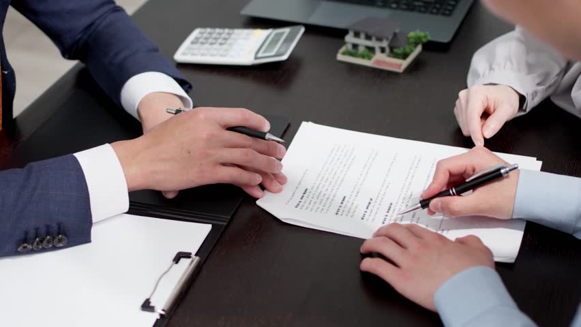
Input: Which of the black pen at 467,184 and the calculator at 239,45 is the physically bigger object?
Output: The calculator.
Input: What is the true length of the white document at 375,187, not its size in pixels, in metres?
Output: 0.28 metres.
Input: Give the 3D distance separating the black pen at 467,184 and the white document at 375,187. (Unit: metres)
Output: 0.11 metres.
